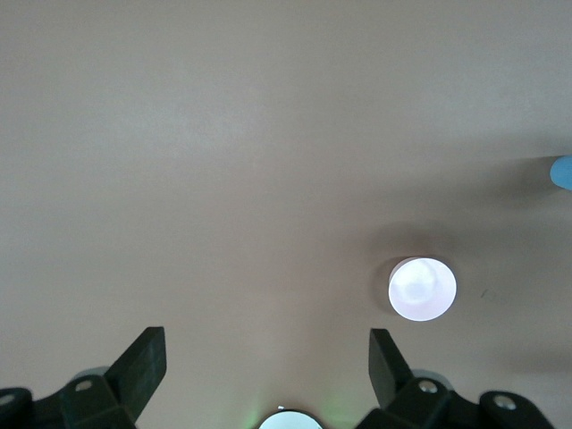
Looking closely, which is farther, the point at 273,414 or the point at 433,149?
the point at 273,414

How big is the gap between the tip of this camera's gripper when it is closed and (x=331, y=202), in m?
0.479

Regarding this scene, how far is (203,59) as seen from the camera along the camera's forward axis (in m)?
0.585

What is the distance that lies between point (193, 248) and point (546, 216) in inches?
25.43

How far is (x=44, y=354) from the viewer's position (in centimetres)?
71.4

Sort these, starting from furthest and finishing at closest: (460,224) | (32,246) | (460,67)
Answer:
(32,246)
(460,224)
(460,67)

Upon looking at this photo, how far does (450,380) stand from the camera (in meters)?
0.690

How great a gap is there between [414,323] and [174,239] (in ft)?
1.596

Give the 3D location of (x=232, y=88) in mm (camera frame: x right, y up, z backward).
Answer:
(-96, 224, -592)

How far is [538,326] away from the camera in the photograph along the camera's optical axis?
65.9 cm

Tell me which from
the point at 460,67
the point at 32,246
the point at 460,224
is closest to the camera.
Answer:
the point at 460,67

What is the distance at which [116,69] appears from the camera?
59.3 centimetres

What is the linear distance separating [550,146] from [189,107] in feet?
2.057

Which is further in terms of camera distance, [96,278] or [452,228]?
[96,278]

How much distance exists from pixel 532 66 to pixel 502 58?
0.050m

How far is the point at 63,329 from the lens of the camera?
0.700 meters

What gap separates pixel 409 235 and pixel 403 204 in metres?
0.060

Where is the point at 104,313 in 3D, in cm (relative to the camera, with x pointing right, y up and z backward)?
(-37.0, -19.0, -68.9)

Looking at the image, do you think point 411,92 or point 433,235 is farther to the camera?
point 433,235

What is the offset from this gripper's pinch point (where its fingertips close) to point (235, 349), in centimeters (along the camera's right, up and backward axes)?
(-9.7, -20.0, -52.9)

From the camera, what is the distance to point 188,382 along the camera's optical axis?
71.3cm

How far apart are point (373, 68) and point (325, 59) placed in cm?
8.1

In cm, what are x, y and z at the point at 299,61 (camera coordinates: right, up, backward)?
(1.9, 26.4, -57.9)

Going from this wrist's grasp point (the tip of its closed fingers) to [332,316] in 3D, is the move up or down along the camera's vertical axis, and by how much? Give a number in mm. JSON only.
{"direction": "down", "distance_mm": 129}

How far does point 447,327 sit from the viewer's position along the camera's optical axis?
26.25 inches

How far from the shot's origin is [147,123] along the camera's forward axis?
2.002 ft

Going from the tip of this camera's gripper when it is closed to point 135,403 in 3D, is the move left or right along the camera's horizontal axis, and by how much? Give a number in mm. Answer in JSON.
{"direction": "left", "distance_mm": 45}
